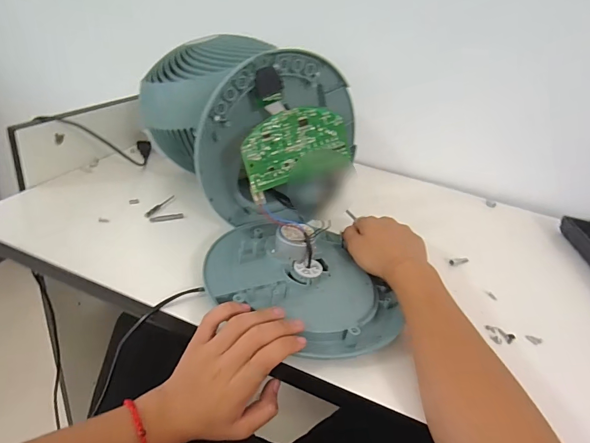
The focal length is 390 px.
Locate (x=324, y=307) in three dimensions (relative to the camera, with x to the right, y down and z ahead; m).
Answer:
(0.031, 0.094, 0.426)

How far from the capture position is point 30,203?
51.1 centimetres

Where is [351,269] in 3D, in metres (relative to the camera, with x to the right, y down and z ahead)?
(0.069, 0.060, 0.484)

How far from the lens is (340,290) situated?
0.452 metres

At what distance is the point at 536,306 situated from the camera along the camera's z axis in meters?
0.530

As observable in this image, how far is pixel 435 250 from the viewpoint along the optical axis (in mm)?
601

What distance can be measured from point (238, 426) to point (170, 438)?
0.211ft

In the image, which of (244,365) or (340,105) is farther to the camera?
(340,105)

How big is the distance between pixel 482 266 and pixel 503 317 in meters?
0.098

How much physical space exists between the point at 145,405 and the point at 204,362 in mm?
72

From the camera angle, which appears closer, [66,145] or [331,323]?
[331,323]

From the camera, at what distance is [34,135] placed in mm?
538

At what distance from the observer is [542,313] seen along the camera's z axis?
20.46 inches

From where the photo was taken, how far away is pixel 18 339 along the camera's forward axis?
142.9 cm

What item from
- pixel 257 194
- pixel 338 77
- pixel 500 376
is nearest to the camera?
pixel 500 376

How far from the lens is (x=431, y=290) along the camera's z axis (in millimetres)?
411

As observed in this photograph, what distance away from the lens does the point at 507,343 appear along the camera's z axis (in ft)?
1.496

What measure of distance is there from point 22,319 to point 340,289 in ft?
5.012

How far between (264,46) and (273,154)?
23.9cm

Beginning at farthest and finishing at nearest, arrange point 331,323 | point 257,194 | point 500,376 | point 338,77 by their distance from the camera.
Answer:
1. point 338,77
2. point 257,194
3. point 331,323
4. point 500,376

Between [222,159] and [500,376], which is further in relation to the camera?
[222,159]

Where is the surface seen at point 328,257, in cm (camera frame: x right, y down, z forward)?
(4.1, 4.6, 49.2)

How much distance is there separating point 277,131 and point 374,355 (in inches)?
10.61
